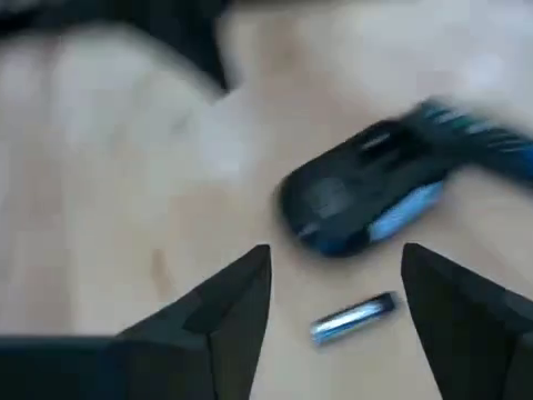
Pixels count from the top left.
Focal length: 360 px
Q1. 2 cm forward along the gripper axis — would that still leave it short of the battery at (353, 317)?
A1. yes

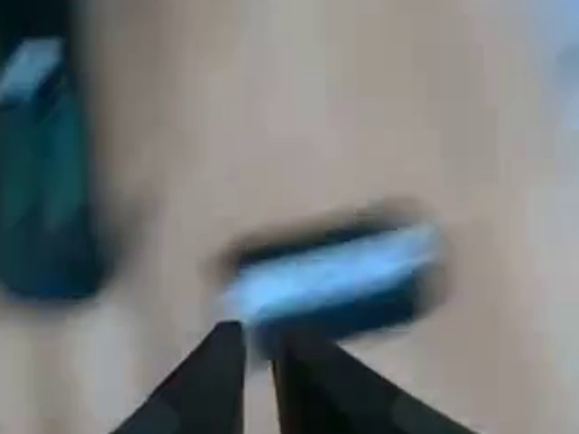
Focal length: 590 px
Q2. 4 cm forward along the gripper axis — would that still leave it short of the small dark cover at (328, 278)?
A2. yes

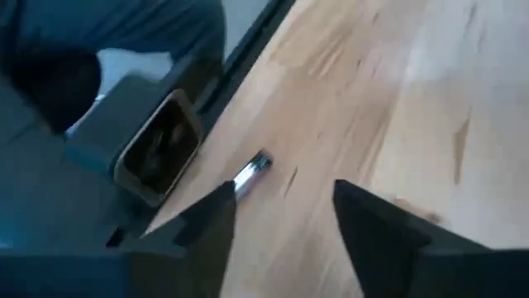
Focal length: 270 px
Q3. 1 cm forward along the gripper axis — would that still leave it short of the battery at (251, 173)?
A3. yes

